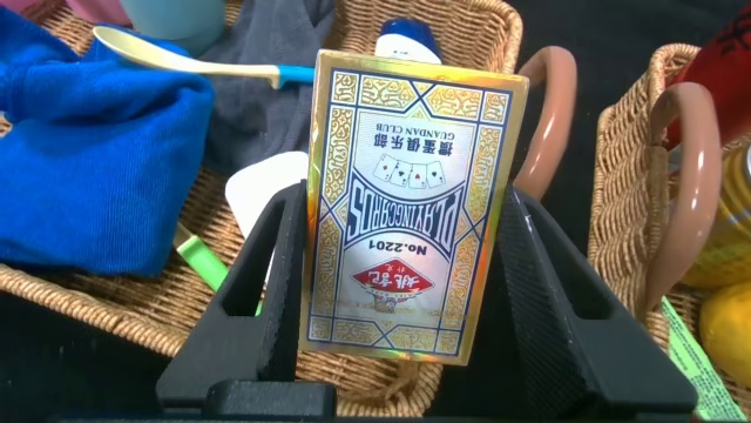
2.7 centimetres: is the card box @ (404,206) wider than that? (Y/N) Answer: Y
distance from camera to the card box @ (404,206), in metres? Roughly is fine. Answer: 0.12 metres
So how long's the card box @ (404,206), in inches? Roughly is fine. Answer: 4 inches
